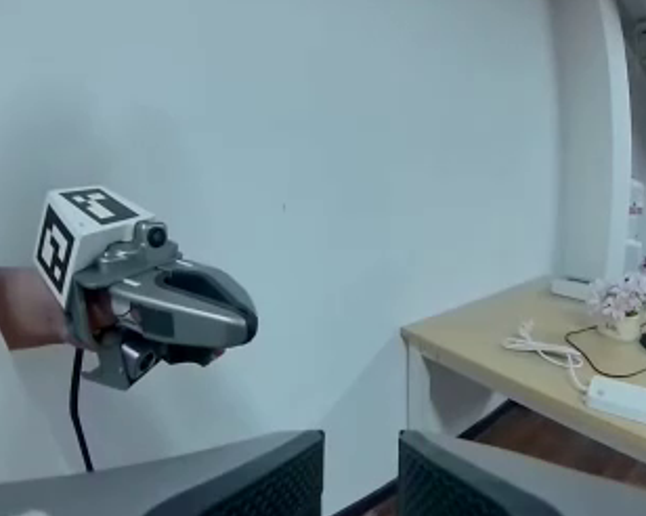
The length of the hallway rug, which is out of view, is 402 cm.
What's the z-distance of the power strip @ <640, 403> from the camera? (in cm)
roughly 37.8 cm
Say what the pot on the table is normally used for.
It is normally used to hold plants or flowers.
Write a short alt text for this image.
Hand holding a marker-tagged gripper near a wooden table
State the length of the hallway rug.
402 cm
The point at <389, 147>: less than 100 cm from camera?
yep
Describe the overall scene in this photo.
A hand on the left holds a grey gripper device with black-and-white square markers on a white block, in front of a plain pale wall. On the right is a light wooden table with a white cable, a dark cable and a small pot of pale pink flowers. The dark-tipped jaws of another gripper show at the bottom edge.
